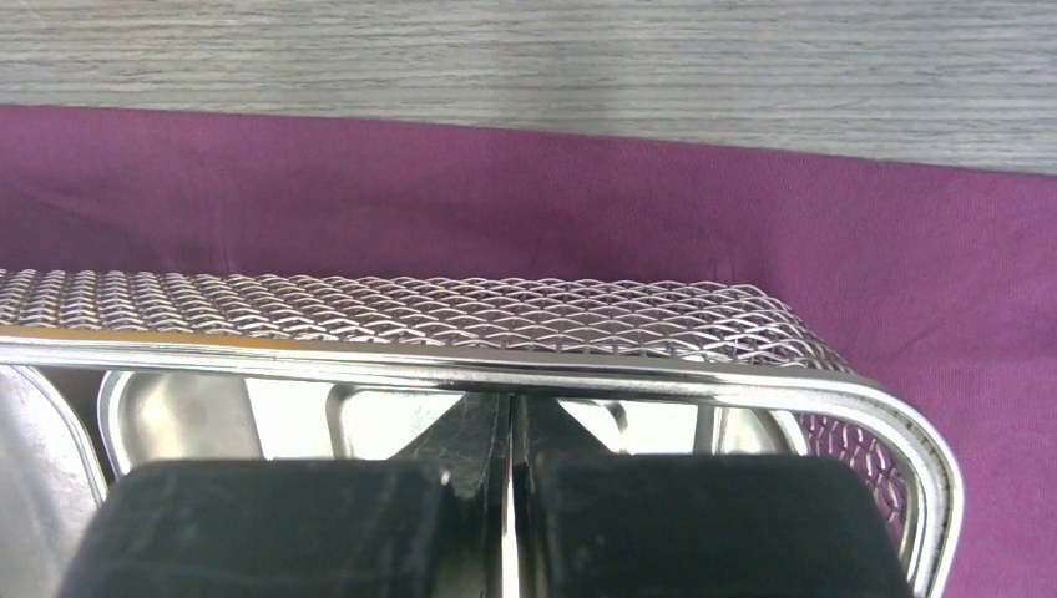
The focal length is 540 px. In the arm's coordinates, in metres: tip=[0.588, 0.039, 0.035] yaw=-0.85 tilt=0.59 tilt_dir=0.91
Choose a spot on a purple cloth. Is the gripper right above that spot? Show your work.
Purple cloth: at (904, 252)
Spot straight below the gripper: (516, 355)
Error right in the image: about 0.101 m
Error up in the image: about 0.034 m
Image right, in the arm's axes = (cos(yaw), sin(yaw)) = (cos(-0.85), sin(-0.85)) = (0.660, -0.751)
Image up, in the arm's axes = (-sin(yaw), cos(yaw)) = (0.751, 0.660)
Move = error right * image right + error up * image up = 0.101 * (0.660, -0.751) + 0.034 * (0.751, 0.660) = (0.092, -0.053) m
Goal = tip + move = (0.588, 0.039) + (0.092, -0.053) = (0.680, -0.014) m
Length of the move = sqrt(0.092^2 + (-0.053)^2) = 0.106 m
Lined up (within 0.02 m)? 0.106 >= 0.02, so no
